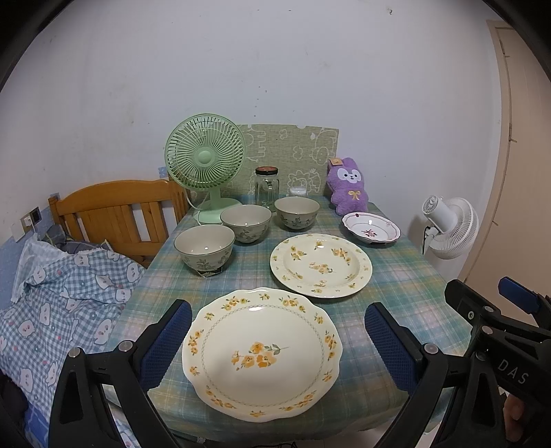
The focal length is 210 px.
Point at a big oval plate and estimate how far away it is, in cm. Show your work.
Location: (314, 265)
Opposite edges: (270, 257), (371, 274)
Size in pixels = √((371 - 270)² + (274 - 257)²) = 102 px
Physical size ≈ 20.3 cm
Distance from the camera = focal length · physical size / size in pixels = 210 · 20.3 / 102 = 41.8 cm
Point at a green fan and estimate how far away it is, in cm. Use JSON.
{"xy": [205, 146], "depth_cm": 47.0}
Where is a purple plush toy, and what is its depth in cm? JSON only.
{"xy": [345, 179], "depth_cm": 66.8}
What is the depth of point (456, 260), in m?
1.048
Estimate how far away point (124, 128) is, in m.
0.596
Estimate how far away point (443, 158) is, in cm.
71.4
